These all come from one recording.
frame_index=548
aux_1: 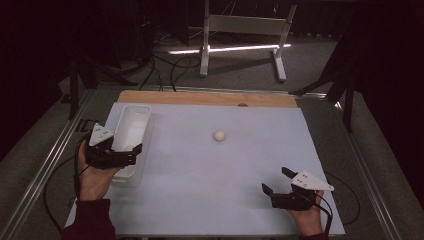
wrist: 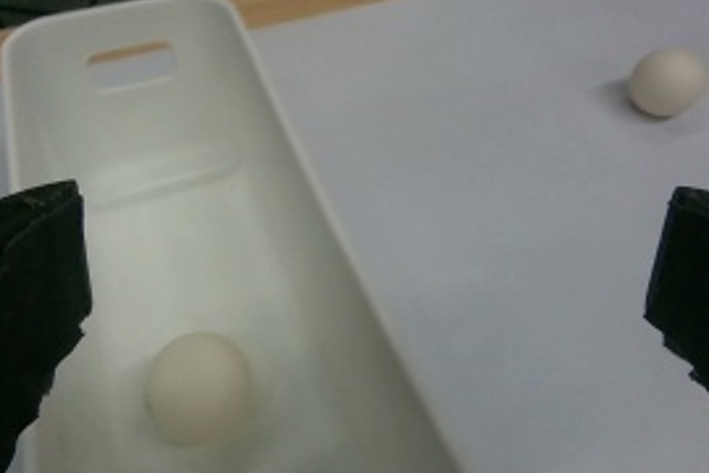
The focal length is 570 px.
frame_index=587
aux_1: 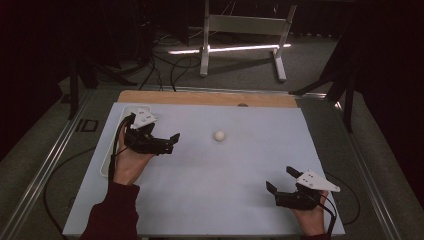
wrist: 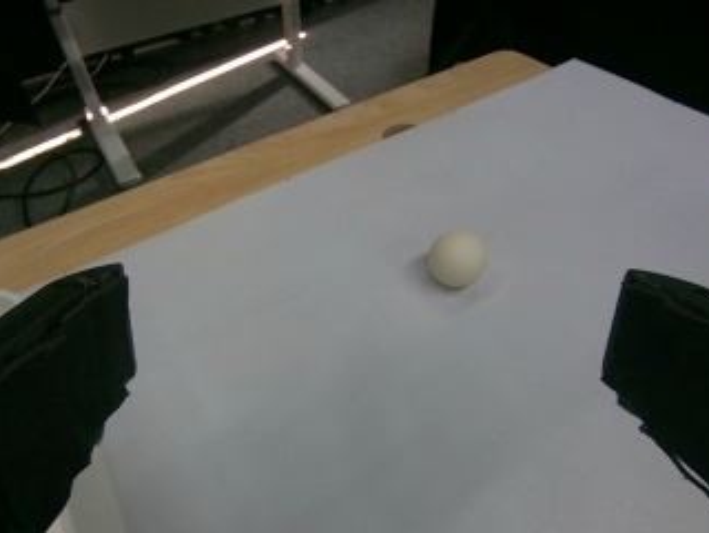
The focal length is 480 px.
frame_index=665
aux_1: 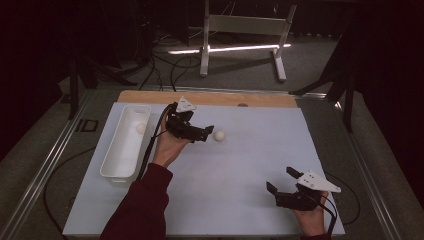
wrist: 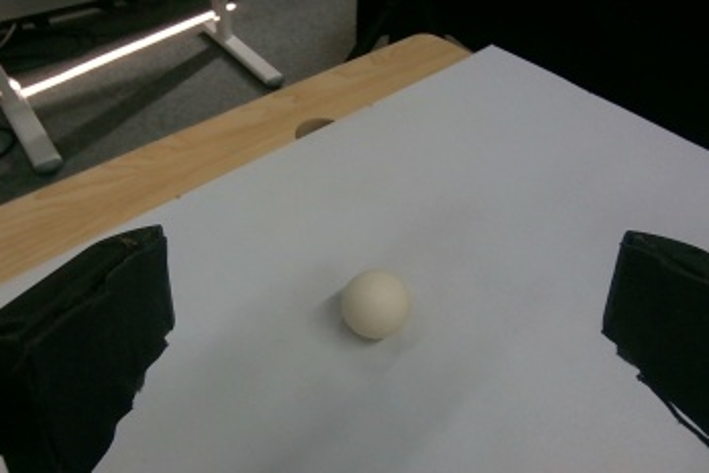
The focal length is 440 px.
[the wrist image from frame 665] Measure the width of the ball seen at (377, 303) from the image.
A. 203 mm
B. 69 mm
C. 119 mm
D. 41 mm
D. 41 mm
